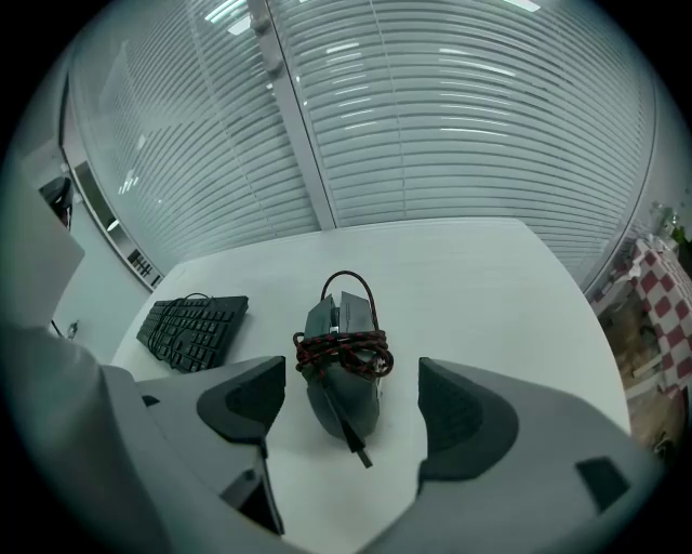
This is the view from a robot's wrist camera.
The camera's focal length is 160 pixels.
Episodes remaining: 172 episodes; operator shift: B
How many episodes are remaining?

There are 172 episodes remaining.

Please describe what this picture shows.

A wide-angle view shows an open gripper positioned around a grey computer mouse wrapped in its red and black cord on a white table, with a black keyboard to the left and window blinds in the background.

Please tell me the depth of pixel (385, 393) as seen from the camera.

The depth is 0.141 m.

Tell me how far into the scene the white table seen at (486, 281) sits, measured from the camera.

Estimated at 0.204 m.

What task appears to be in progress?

Grasping a computer mouse

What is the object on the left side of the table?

It is a black computer keyboard.

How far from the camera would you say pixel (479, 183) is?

Around 0.270 m.

